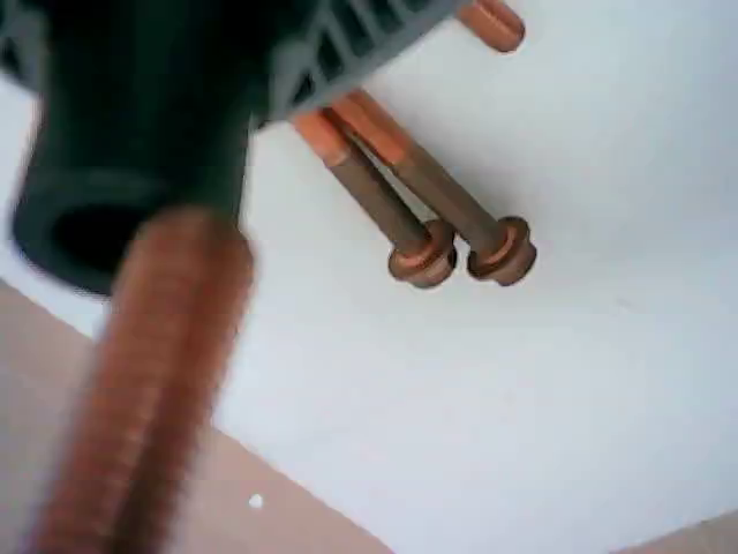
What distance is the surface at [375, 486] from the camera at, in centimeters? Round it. I'd say 24 centimeters.
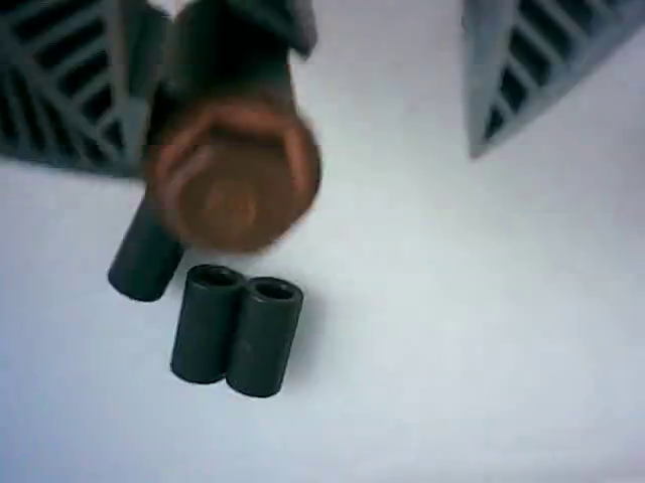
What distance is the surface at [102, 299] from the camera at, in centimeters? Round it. I'd say 25 centimeters.
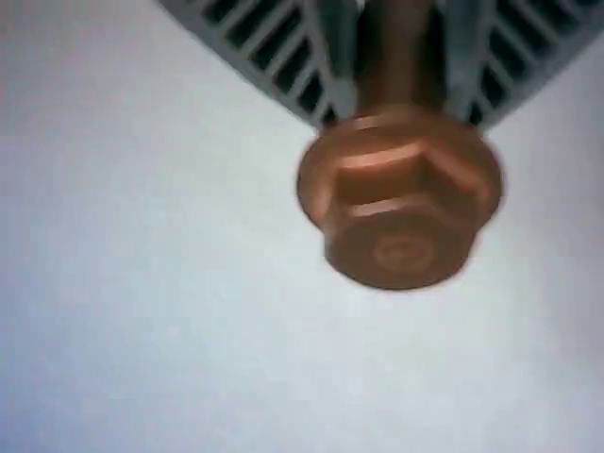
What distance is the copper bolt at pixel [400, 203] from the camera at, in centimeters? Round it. I'd say 6 centimeters.
